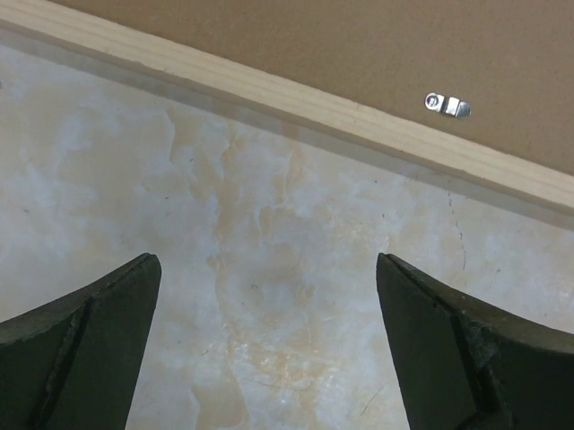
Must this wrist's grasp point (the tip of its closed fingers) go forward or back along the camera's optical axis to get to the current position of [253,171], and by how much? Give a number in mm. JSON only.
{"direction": "forward", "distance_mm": 51}

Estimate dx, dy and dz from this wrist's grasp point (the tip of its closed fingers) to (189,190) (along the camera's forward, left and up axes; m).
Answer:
(0.049, 0.043, 0.032)

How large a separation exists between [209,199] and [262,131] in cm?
4.4

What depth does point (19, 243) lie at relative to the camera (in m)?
0.192

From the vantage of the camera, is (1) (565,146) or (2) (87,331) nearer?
(2) (87,331)

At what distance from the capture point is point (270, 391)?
8.28 inches

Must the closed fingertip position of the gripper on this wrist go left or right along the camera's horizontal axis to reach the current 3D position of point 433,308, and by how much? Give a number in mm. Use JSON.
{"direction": "right", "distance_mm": 45}

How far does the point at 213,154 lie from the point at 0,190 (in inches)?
4.37

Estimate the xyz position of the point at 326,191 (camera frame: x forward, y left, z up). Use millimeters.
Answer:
(204, -20, 12)

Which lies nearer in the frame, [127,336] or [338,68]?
[127,336]

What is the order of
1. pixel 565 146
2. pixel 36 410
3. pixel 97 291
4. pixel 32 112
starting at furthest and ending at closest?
pixel 565 146 → pixel 32 112 → pixel 97 291 → pixel 36 410

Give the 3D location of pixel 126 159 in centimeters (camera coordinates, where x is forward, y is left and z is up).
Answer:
(19.4, 8.2, 2.8)

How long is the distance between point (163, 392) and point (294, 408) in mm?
72

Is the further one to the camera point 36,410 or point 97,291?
point 97,291

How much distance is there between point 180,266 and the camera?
0.657ft

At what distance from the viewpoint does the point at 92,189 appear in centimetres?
19.3

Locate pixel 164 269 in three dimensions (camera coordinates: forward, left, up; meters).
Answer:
(0.200, 0.064, -0.028)

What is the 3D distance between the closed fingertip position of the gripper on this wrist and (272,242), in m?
0.055

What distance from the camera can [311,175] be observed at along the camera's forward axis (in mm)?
202

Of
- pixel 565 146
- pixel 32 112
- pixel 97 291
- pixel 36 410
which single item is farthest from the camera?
pixel 565 146

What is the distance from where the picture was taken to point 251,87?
7.18 inches

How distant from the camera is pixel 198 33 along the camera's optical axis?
191mm

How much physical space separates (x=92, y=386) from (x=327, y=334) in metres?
0.139

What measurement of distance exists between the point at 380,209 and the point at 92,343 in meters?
0.154

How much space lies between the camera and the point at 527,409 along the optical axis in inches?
2.55

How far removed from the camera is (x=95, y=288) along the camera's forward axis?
107 mm

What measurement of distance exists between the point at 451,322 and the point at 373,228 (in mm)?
118
